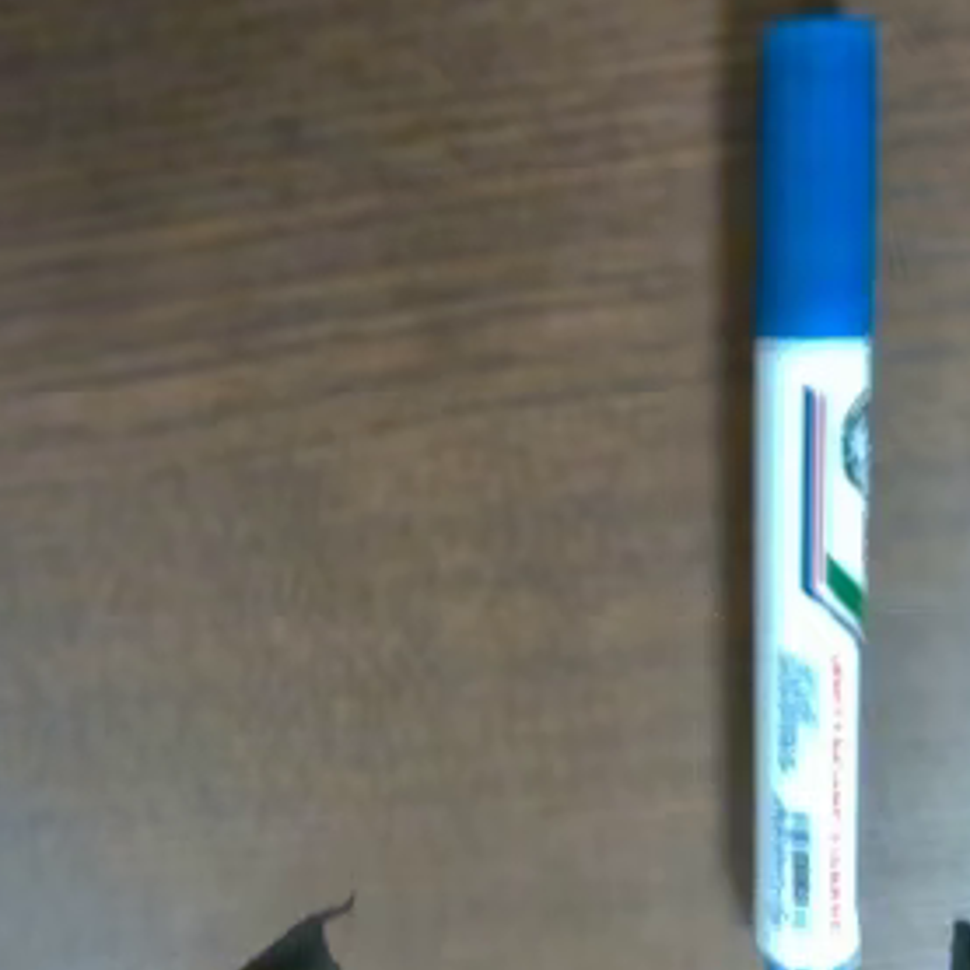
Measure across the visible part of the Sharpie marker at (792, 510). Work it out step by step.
Actual size ≈ 1.5 cm
Edges: (753, 510), (865, 511)
Size in pixels = √((865 - 753)² + (511 - 510)²) = 112 px
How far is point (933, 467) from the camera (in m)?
0.165
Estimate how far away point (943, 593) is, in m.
0.170
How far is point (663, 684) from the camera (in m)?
0.177
